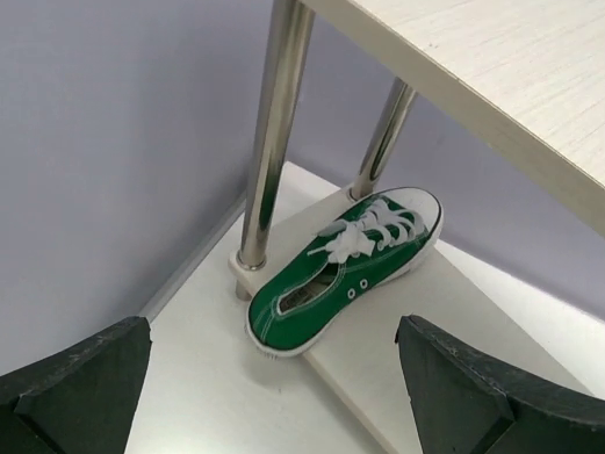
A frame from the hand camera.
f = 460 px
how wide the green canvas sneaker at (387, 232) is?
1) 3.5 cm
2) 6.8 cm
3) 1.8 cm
2)
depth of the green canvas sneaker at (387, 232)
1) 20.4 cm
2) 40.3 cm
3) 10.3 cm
2)
